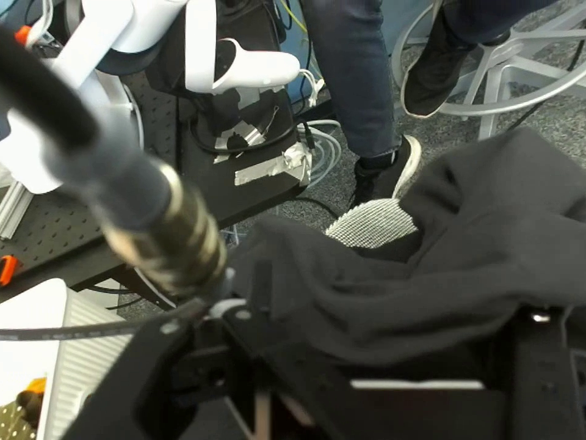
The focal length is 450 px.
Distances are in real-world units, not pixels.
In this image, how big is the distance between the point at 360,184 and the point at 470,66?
44.5 cm

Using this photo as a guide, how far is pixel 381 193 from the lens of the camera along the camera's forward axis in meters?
1.03

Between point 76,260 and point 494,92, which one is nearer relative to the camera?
point 76,260

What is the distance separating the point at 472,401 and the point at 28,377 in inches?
21.11

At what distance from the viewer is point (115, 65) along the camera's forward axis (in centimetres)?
43.4

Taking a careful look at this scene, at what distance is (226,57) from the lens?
47.3cm

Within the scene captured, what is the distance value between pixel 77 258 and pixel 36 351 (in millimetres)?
116

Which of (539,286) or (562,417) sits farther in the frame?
(539,286)

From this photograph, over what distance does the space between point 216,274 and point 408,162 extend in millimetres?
990

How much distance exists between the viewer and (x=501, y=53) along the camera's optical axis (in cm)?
112.4

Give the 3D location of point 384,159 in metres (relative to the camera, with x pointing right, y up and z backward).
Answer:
(0.194, 0.130, -0.967)

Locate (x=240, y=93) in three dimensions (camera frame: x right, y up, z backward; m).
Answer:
(-0.064, 0.154, -0.543)

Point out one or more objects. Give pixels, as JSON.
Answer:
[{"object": "cloth", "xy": [497, 244]}]

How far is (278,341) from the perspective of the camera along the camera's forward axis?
0.334 feet

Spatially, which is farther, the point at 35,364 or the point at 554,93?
the point at 554,93

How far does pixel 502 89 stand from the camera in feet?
3.82

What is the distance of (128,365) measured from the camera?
98 mm

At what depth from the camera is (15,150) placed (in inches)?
20.71
